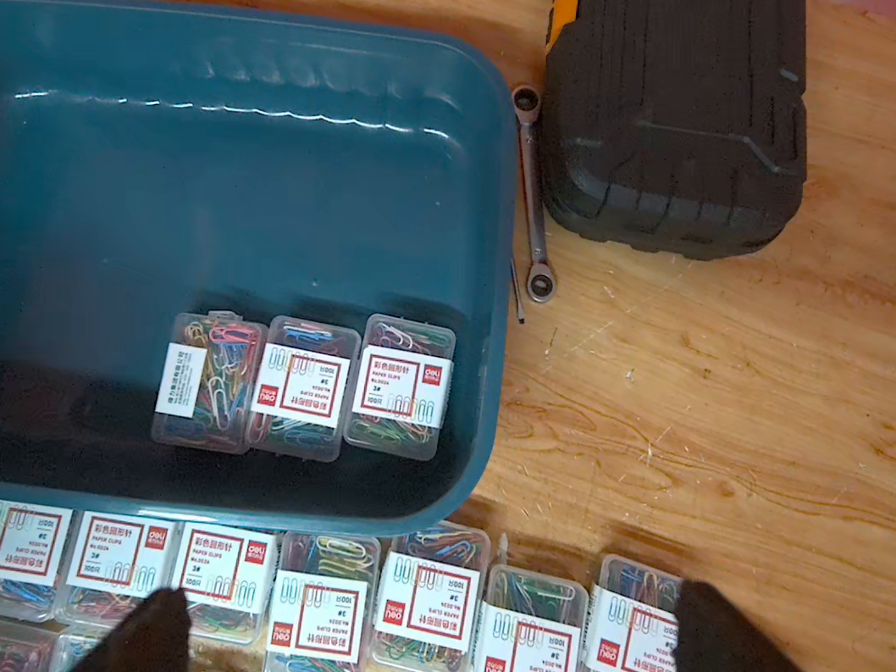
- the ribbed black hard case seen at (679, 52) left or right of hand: right
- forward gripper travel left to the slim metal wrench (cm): 29.5
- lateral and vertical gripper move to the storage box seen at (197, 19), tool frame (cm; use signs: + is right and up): -13.9, 7.4
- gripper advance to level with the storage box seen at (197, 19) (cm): 29.4
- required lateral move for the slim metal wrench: right
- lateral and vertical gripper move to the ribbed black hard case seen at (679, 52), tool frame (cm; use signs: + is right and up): 13.7, 5.8
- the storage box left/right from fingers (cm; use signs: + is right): -13.9
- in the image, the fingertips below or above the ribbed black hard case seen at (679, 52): below
